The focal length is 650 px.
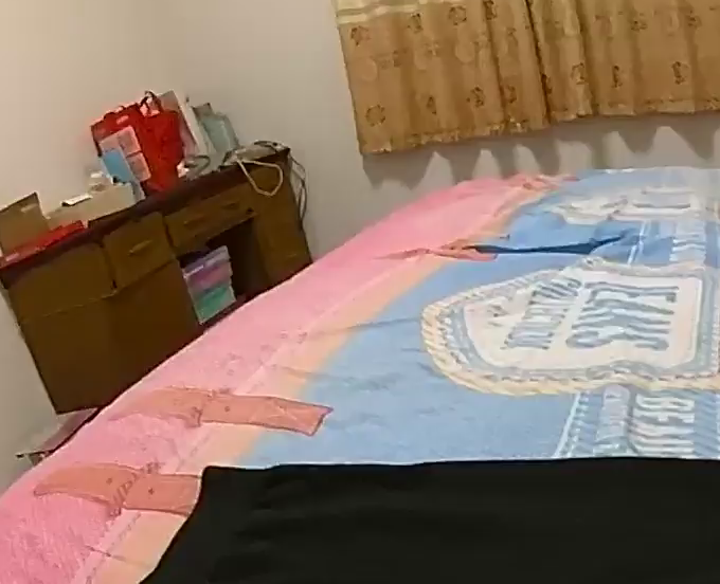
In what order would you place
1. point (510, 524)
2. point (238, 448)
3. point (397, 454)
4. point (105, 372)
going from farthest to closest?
point (105, 372) → point (238, 448) → point (397, 454) → point (510, 524)

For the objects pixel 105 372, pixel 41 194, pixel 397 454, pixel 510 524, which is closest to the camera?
pixel 510 524

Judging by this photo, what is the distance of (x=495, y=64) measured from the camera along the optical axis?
228.0cm

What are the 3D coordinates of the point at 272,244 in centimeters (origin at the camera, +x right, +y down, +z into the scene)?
(-35.5, -19.9, 262.6)

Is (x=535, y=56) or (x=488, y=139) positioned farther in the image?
(x=488, y=139)

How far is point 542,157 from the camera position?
2.396 m

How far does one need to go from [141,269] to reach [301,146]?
104.7 cm

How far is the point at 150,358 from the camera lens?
2016 mm

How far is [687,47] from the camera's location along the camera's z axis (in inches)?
77.41

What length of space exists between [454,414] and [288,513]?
0.170 meters

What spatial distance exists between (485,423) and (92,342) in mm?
1771

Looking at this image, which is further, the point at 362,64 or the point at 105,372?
the point at 362,64

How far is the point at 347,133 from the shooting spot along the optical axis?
2.688 metres

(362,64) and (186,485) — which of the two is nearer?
(186,485)

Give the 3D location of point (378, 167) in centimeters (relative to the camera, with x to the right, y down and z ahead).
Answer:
(6.1, -52.0, 268.3)

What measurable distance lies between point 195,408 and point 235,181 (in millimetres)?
1960

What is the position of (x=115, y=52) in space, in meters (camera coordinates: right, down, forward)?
(-1.105, -1.108, 2.613)

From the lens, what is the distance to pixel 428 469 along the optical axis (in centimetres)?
42.2

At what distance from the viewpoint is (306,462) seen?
0.500 m

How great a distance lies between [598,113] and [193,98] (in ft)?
5.861

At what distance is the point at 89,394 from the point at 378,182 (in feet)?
4.591

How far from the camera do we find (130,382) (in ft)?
6.429

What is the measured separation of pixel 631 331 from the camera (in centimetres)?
58.1
